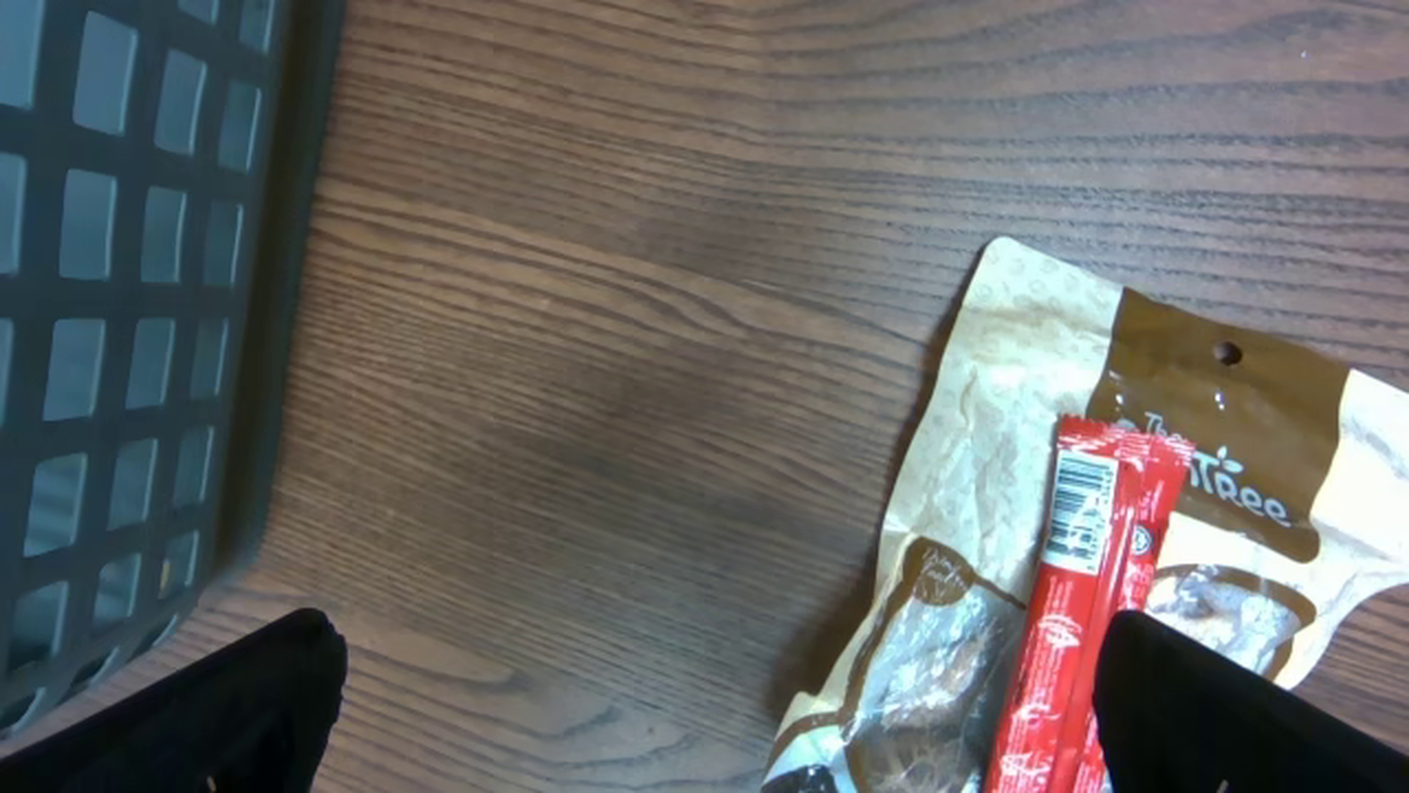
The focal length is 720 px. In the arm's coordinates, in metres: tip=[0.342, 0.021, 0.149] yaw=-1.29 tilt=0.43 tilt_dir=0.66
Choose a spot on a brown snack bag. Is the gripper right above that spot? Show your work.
Brown snack bag: at (1284, 549)
Where the gripper would land: (779, 470)
Offset right in the picture ≈ 0.147 m
Offset up in the picture ≈ -0.013 m
Picture right, in the arm's axes = (cos(yaw), sin(yaw)) = (cos(-1.29), sin(-1.29)) = (0.277, -0.961)
Picture up, in the arm's axes = (-sin(yaw), cos(yaw)) = (0.961, 0.277)
Move = offset right × picture right + offset up × picture up = 0.147 × (0.277, -0.961) + (-0.013) × (0.961, 0.277) = (0.028, -0.145) m
Target = tip + move = (0.342, 0.021) + (0.028, -0.145) = (0.370, -0.124) m
Length of the move = √(0.028² + (-0.145)²) = 0.148 m
Lined up (within 0.02 m)? 0.148 ≥ 0.02, so no
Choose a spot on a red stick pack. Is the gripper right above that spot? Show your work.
Red stick pack: at (1123, 465)
Where the gripper would land: (779, 470)
Offset right in the picture ≈ 0.099 m
Offset up in the picture ≈ 0.011 m
Picture right, in the arm's axes = (cos(yaw), sin(yaw)) = (cos(-1.29), sin(-1.29)) = (0.277, -0.961)
Picture up, in the arm's axes = (-sin(yaw), cos(yaw)) = (0.961, 0.277)
Move = offset right × picture right + offset up × picture up = 0.099 × (0.277, -0.961) + 0.011 × (0.961, 0.277) = (0.038, -0.092) m
Target = tip + move = (0.342, 0.021) + (0.038, -0.092) = (0.380, -0.071) m
Length of the move = √(0.038² + (-0.092)²) = 0.100 m
Lined up (within 0.02 m)? 0.100 ≥ 0.02, so no
